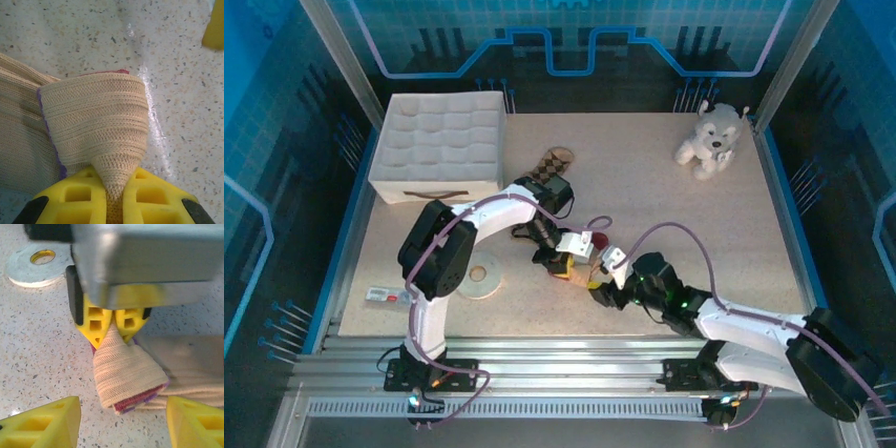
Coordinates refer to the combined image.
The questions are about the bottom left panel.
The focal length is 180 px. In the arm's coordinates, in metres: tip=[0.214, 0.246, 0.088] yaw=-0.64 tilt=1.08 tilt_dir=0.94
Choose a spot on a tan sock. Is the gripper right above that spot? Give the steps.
Tan sock: pixel (190, 359)
Spot straight below the gripper: (125, 431)
Offset right in the image: about 0.069 m
Offset up in the image: about 0.066 m
Image right, in the arm's axes = (cos(yaw), sin(yaw)) = (cos(-0.64), sin(-0.64)) = (0.802, -0.597)
Image up, in the arm's axes = (-sin(yaw), cos(yaw)) = (0.597, 0.802)
Move = offset right * image right + offset up * image up = 0.069 * (0.802, -0.597) + 0.066 * (0.597, 0.802) = (0.095, 0.012) m
Target = tip + move = (0.214, 0.246) + (0.095, 0.012) = (0.309, 0.258) m
Distance to move = sqrt(0.095^2 + 0.012^2) = 0.096 m
Lined up (within 0.02 m)? 0.096 >= 0.02, so no
